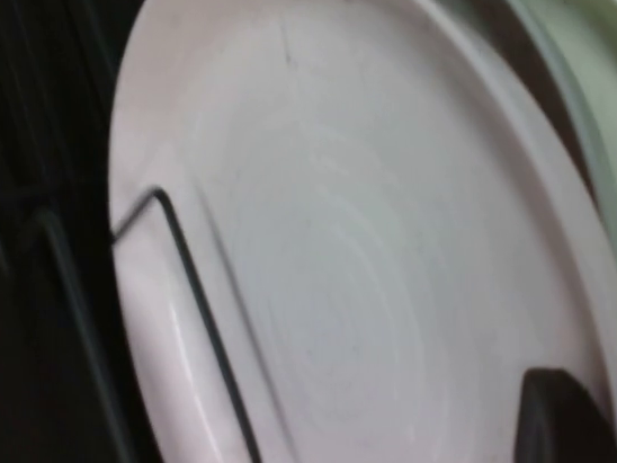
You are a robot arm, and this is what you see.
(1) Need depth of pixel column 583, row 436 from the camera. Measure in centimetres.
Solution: 9 cm
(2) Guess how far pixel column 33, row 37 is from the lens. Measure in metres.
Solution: 0.29 m
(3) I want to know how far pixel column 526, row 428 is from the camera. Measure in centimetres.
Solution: 11 cm
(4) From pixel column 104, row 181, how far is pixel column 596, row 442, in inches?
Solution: 9 in
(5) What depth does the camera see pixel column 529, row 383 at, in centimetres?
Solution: 11 cm
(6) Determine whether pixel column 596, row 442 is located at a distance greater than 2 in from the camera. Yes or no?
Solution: yes
